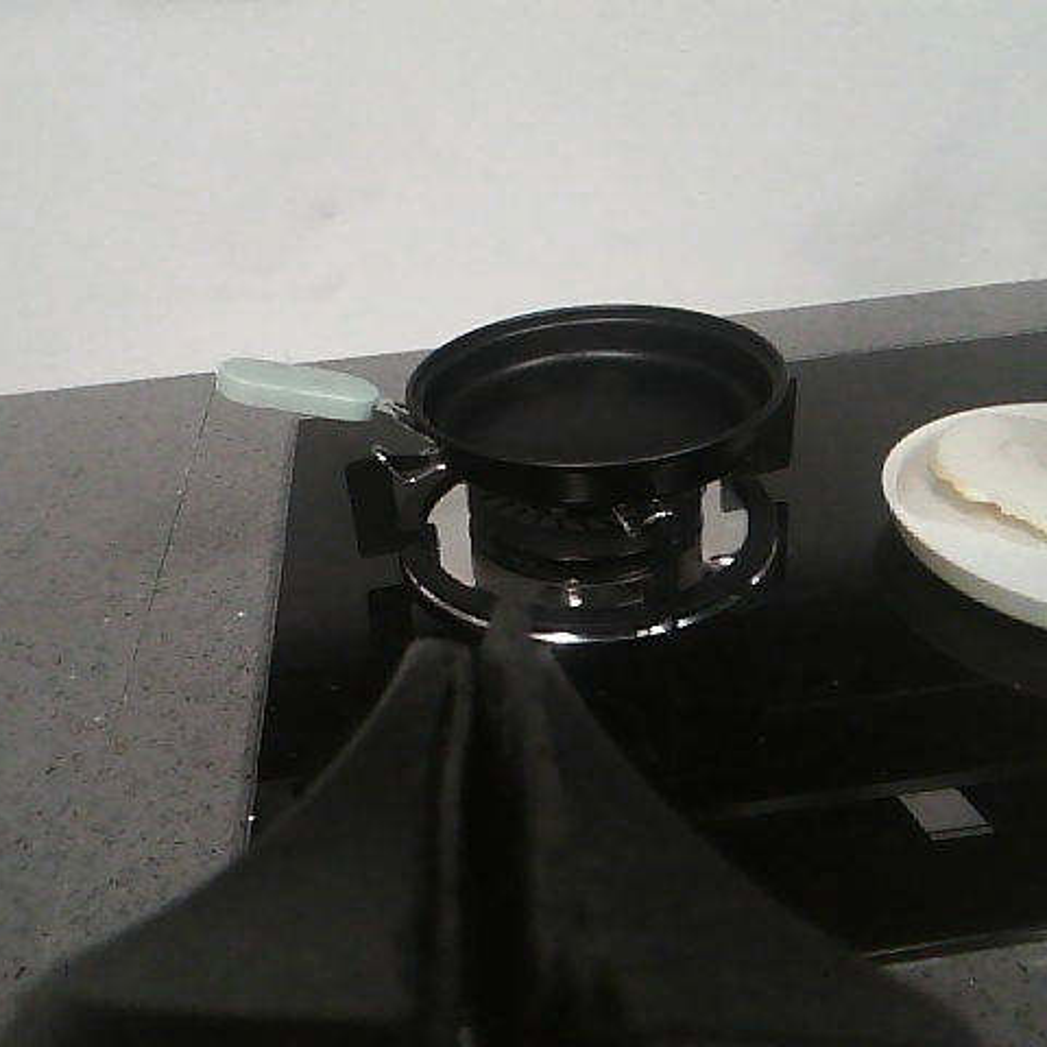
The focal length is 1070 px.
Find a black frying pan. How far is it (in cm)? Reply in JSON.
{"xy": [587, 404], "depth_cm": 51.4}
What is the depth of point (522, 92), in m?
0.674
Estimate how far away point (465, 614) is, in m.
0.456
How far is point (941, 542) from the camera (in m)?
0.471
